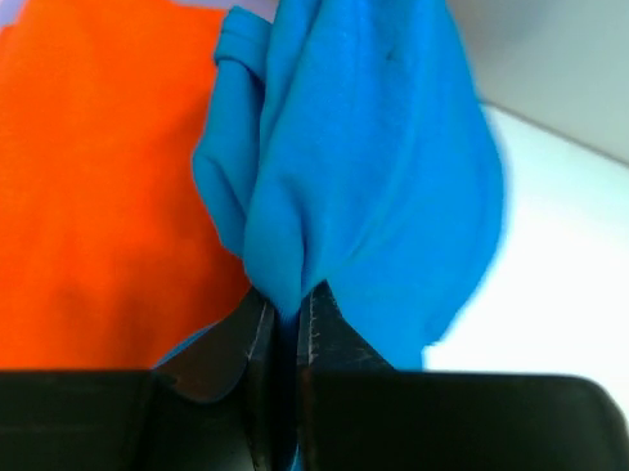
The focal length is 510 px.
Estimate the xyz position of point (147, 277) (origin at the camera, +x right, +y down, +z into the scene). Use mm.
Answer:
(-75, 19, 226)

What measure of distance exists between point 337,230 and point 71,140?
0.503ft

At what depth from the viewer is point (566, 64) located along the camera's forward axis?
0.294 metres

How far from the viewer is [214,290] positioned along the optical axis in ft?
0.753

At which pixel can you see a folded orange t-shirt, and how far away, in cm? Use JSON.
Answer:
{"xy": [79, 212], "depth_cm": 22.1}

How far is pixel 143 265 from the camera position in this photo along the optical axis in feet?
0.744

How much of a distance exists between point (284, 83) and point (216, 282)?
0.123 m

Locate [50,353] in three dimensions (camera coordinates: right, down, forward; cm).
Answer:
(-11.2, 5.0, 21.3)

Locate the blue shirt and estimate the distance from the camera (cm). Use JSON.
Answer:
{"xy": [374, 148], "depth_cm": 13.5}

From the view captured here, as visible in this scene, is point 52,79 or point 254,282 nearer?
point 254,282

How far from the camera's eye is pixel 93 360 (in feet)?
0.706

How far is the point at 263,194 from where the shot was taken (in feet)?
0.387

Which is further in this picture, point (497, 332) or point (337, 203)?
point (497, 332)

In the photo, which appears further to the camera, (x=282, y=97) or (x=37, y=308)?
(x=37, y=308)

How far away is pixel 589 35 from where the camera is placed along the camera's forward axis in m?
0.266

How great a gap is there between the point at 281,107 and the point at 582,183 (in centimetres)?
32.2

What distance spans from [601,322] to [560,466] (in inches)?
15.80

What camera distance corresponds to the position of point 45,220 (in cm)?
21.6

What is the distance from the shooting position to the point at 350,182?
13.1cm
